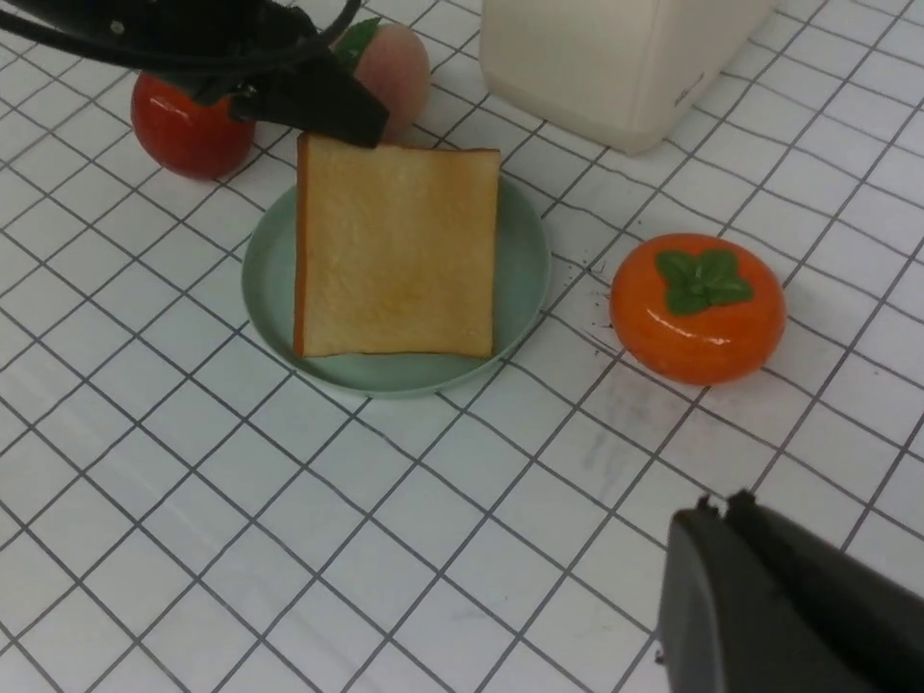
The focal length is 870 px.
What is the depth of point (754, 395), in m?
0.473
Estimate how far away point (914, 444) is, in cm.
44.9
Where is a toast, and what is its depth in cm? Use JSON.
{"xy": [397, 203], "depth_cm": 48.1}
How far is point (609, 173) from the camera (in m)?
0.569
